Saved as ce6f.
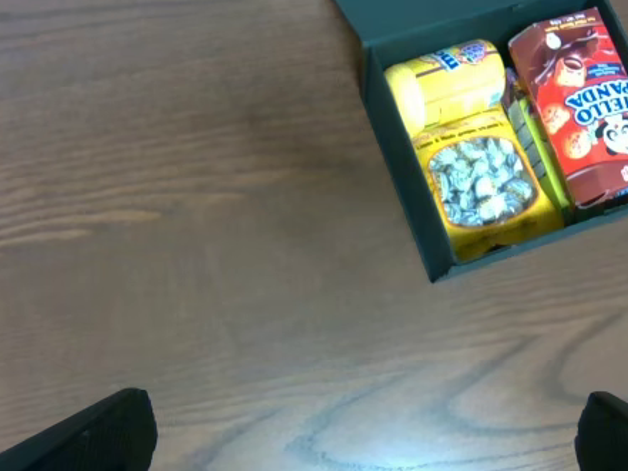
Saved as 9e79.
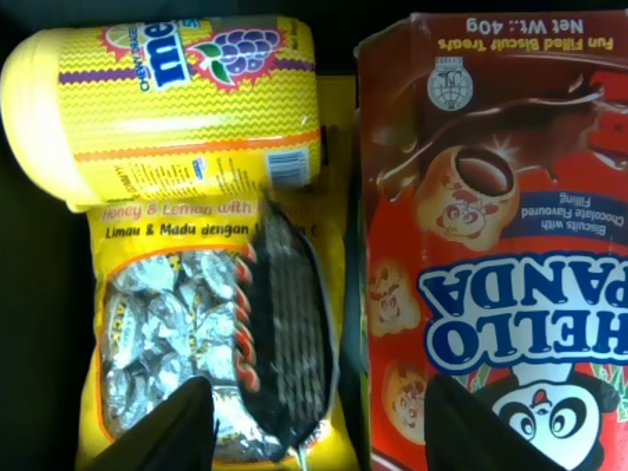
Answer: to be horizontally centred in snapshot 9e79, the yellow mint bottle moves right.
